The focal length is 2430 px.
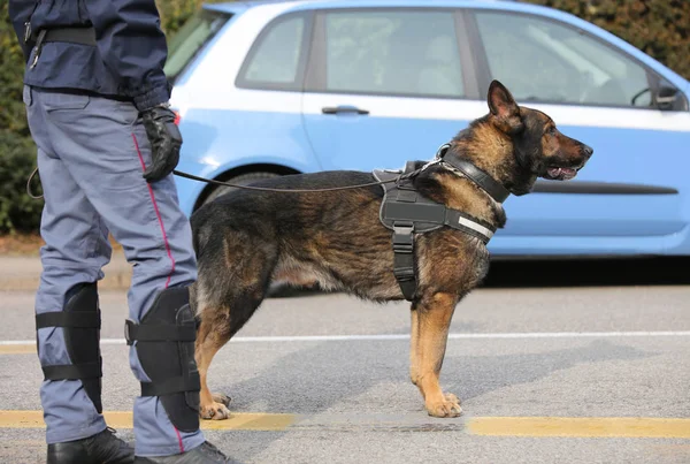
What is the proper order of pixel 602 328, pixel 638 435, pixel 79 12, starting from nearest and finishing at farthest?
1. pixel 79 12
2. pixel 638 435
3. pixel 602 328

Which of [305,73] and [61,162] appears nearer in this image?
[61,162]

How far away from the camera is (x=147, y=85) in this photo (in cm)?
739

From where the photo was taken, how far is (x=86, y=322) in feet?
26.8

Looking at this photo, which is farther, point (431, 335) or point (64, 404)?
point (431, 335)

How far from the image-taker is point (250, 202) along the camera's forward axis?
10328mm

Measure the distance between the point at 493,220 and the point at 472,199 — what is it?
127mm

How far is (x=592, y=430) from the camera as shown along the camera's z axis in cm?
932

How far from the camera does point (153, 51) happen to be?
24.0 ft

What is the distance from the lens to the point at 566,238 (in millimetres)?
16609

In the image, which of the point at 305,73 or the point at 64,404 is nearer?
the point at 64,404

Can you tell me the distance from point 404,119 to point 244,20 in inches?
50.1

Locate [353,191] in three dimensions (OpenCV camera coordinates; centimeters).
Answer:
(4, -18, 1059)

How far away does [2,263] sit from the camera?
1927 centimetres

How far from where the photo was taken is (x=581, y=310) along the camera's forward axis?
1555 cm

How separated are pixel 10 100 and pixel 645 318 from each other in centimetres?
849

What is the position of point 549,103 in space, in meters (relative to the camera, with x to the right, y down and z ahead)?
(1.38, -0.87, 16.45)

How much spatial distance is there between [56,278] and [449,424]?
215 centimetres

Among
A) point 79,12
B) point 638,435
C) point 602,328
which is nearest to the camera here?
point 79,12

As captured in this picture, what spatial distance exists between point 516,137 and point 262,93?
5.78m

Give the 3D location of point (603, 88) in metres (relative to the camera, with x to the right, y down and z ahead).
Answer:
(1.77, -0.99, 16.70)

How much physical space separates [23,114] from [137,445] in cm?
1422

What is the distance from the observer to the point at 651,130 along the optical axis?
1642 centimetres
